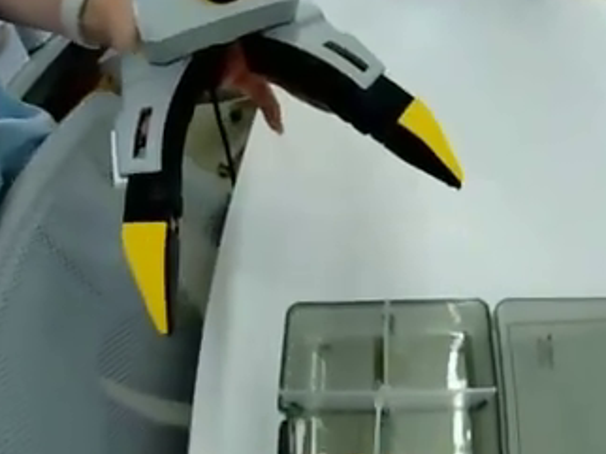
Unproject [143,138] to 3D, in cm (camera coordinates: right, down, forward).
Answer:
(-7.4, -4.2, 17.0)

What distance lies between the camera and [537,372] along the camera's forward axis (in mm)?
183

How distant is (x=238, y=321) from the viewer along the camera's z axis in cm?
28.2

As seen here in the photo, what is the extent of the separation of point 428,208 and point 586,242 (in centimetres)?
12.9

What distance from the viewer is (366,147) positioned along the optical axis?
1.160ft

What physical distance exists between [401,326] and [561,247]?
14.1cm

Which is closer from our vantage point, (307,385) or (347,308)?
(347,308)

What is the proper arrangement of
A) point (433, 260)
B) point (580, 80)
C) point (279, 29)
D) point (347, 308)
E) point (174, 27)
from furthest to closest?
point (580, 80) > point (433, 260) > point (347, 308) > point (279, 29) > point (174, 27)

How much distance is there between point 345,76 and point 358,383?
0.179 meters

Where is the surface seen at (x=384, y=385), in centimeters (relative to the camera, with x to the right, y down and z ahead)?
(4.8, 9.6, 22.5)

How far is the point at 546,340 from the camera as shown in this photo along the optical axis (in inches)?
7.55

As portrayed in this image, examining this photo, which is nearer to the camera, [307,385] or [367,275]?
[307,385]

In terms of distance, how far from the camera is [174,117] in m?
0.177

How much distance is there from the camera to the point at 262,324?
275 mm

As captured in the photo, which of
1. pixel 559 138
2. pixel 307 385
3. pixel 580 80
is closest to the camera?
pixel 307 385

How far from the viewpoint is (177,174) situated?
0.176 meters

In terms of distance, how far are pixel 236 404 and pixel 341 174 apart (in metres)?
0.204

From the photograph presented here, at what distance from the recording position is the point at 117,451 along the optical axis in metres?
0.248

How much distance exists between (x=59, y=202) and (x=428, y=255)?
0.884 ft

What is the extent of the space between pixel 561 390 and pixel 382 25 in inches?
19.41

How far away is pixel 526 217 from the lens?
0.895ft

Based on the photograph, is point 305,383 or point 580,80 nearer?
point 305,383

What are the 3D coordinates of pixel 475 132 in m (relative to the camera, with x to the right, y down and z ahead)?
(0.154, -0.091, 0.336)
